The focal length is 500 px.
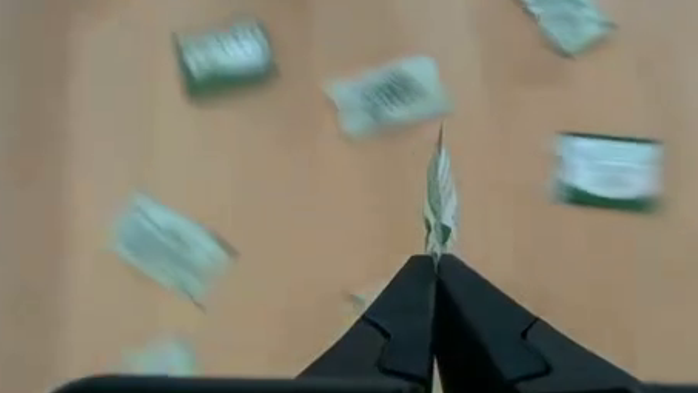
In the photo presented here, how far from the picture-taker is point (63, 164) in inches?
11.15

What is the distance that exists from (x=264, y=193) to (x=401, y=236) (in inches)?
3.05

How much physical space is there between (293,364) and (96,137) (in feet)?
0.550

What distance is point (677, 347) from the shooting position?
0.789ft

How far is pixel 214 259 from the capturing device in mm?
265

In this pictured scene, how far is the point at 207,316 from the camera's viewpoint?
0.849ft

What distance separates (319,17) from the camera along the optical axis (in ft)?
0.968

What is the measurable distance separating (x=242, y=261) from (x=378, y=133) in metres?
0.100

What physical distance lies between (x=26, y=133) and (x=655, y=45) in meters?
0.365

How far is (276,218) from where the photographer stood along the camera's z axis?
26.9cm

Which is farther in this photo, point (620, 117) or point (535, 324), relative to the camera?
point (620, 117)

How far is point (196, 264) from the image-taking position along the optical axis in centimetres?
26.5

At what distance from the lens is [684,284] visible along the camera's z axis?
24.7cm

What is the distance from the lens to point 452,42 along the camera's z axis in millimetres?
286

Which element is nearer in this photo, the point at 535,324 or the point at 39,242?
the point at 535,324

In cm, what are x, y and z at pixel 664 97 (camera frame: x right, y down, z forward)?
(17.8, -5.5, 27.0)

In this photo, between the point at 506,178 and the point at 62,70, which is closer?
the point at 506,178

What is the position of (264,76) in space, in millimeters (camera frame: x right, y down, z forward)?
(-48, -69, 287)

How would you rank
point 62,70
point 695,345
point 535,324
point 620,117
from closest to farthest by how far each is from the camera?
point 535,324 < point 695,345 < point 620,117 < point 62,70

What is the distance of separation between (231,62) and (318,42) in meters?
0.051

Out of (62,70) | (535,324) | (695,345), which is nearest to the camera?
(535,324)

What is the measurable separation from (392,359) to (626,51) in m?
0.286

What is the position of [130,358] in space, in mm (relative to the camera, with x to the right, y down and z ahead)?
(-110, 82, 256)
